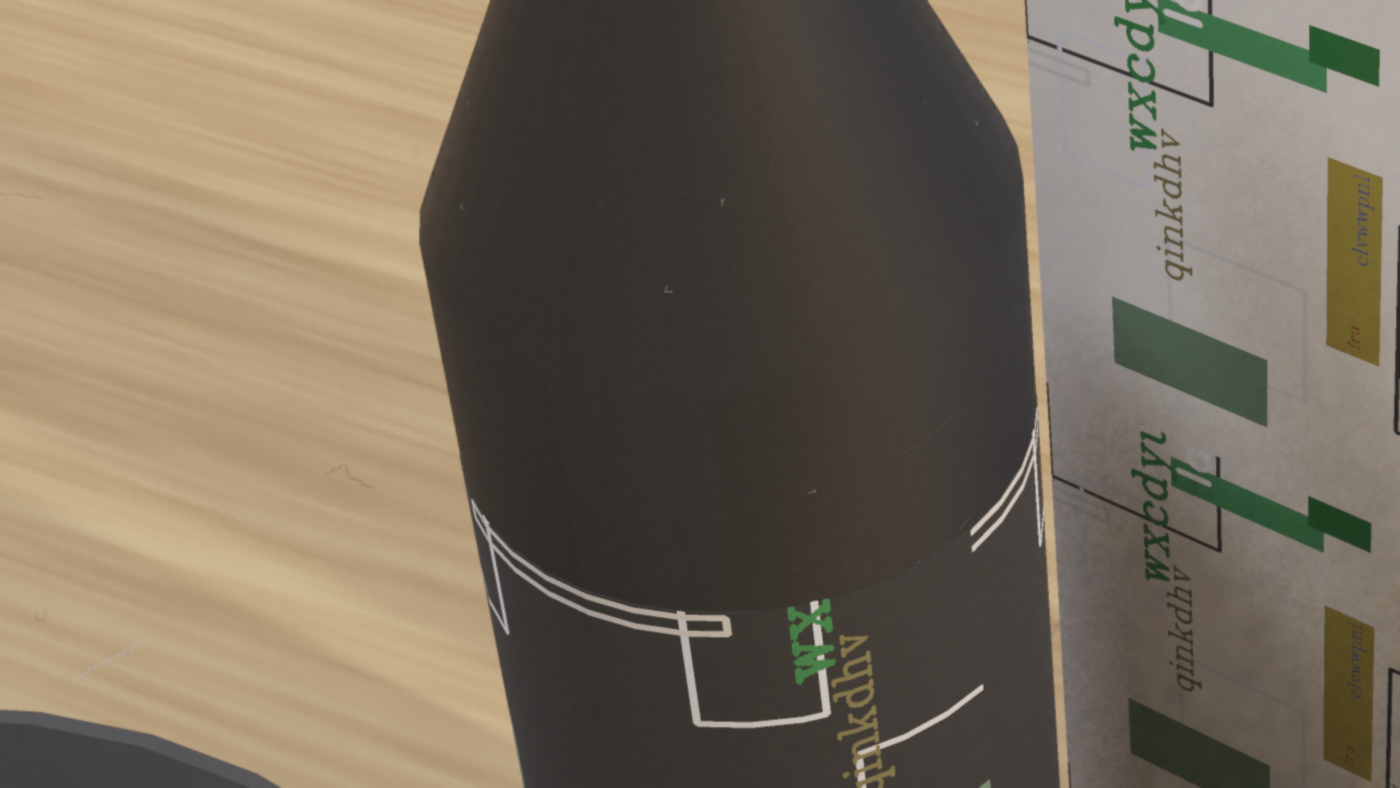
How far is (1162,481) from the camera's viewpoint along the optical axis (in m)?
0.533

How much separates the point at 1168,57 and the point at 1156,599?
0.100 m

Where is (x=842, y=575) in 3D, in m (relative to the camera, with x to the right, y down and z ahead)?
(0.018, 0.022, 0.461)

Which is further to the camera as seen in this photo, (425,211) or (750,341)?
(425,211)

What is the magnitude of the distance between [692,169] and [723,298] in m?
0.016

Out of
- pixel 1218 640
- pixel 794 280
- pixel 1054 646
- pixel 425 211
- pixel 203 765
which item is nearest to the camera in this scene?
pixel 794 280

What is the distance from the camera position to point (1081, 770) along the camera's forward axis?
587mm

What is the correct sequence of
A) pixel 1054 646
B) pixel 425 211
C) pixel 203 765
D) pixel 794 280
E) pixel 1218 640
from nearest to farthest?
1. pixel 794 280
2. pixel 425 211
3. pixel 1218 640
4. pixel 203 765
5. pixel 1054 646

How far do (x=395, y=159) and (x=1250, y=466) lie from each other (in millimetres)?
317

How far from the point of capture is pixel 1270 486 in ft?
1.700

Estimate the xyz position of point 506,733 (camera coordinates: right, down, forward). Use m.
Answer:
(-0.034, 0.060, 0.662)

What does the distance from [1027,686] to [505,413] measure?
88 mm

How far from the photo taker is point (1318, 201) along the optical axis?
48.0 centimetres

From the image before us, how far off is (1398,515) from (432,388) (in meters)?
0.276

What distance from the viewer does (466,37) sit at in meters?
0.828

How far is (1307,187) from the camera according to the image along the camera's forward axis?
18.88 inches

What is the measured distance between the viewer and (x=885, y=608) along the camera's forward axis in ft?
1.532

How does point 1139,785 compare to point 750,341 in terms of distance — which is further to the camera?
point 1139,785

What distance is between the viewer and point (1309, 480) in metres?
0.512

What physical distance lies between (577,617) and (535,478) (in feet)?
0.073

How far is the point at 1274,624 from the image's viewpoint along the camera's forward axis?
0.535 metres

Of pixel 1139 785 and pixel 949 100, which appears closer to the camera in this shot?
pixel 949 100

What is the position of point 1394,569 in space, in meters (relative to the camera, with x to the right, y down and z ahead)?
(0.095, 0.024, 0.511)
